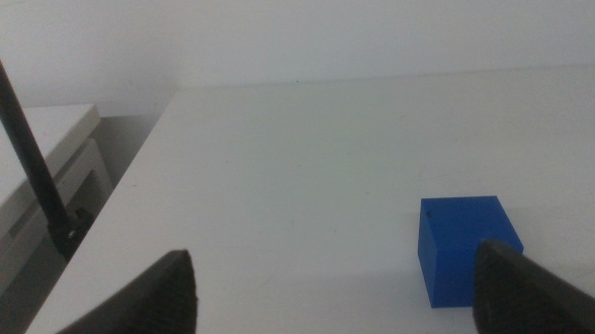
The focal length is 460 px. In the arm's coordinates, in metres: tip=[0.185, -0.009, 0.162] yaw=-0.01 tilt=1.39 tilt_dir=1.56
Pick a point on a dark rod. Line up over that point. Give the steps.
Dark rod: at (29, 161)
Going straight down, the gripper lands: below the image
Error right in the image ≈ -0.278 m
Error up in the image ≈ 0.277 m
Image right, in the arm's axes = (cos(yaw), sin(yaw)) = (cos(-0.01), sin(-0.01)) = (1.000, -0.010)
Image up, in the arm's axes = (-sin(yaw), cos(yaw)) = (0.010, 1.000)
Move = error right × image right + error up × image up = -0.278 × (1.000, -0.010) + 0.277 × (0.010, 1.000) = (-0.275, 0.280) m
Goal = tip + move = (0.185, -0.009) + (-0.275, 0.280) = (-0.090, 0.271) m
Distance to move = √((-0.275)² + 0.280²) = 0.392 m
Lined up to begin with (within 0.02 m)? 0.392 ≥ 0.02, so no
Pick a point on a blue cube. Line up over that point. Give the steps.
Blue cube: at (468, 247)
Going straight down, the gripper lands: below the image
Error right in the image ≈ 0.079 m
Error up in the image ≈ 0.120 m
Image right, in the arm's axes = (cos(yaw), sin(yaw)) = (cos(-0.01), sin(-0.01)) = (1.000, -0.010)
Image up, in the arm's axes = (-sin(yaw), cos(yaw)) = (0.010, 1.000)
Move = error right × image right + error up × image up = 0.079 × (1.000, -0.010) + 0.120 × (0.010, 1.000) = (0.080, 0.119) m
Goal = tip + move = (0.185, -0.009) + (0.080, 0.119) = (0.265, 0.110) m
Distance to move = √(0.080² + 0.119²) = 0.143 m
Lined up to begin with (within 0.02 m)? 0.143 ≥ 0.02, so no
